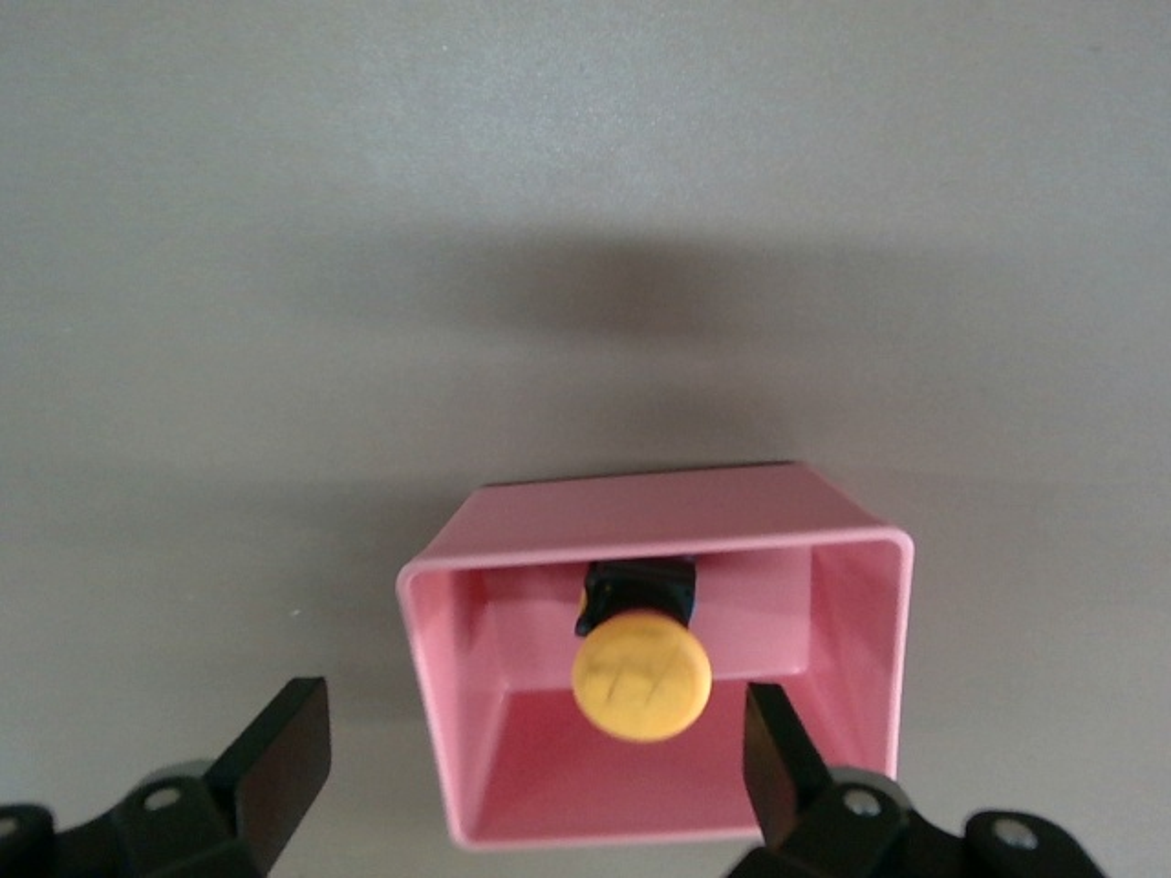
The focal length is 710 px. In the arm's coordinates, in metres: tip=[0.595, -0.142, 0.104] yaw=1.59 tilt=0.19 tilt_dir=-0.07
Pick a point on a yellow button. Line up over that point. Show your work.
Yellow button: at (639, 675)
Going straight down, the gripper lands at: (563, 512)
Error right in the picture ≈ 0.024 m
Error up in the picture ≈ -0.012 m
Picture right, in the arm's axes = (cos(yaw), sin(yaw)) = (cos(1.59), sin(1.59)) = (-0.019, 1.000)
Picture up, in the arm's axes = (-sin(yaw), cos(yaw)) = (-1.000, -0.019)
Move = error right × picture right + error up × picture up = 0.024 × (-0.019, 1.000) + (-0.012) × (-1.000, -0.019) = (0.012, 0.024) m
New position = tip + move = (0.595, -0.142) + (0.012, 0.024) = (0.607, -0.118) m
Length of the move = √(0.012² + 0.024²) = 0.027 m
Already lined up (within 0.02 m)? 0.027 ≥ 0.02, so no
